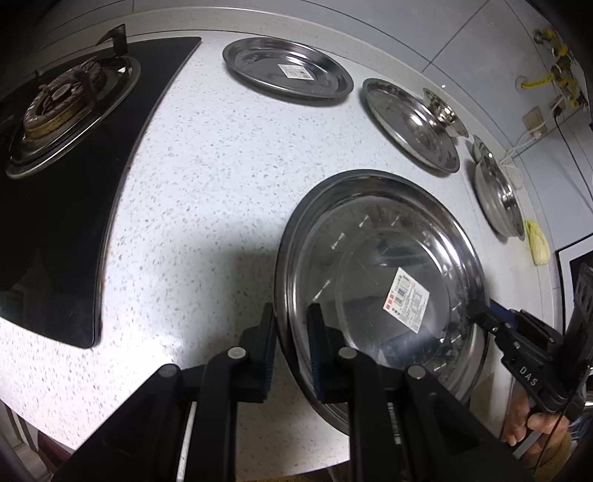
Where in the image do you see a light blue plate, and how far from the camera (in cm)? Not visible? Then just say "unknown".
unknown

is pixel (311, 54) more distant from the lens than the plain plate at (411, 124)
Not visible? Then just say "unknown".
no

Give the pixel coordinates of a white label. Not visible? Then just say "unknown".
(407, 300)

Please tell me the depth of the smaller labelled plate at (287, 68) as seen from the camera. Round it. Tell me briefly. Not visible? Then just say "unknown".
Close to 23 cm.

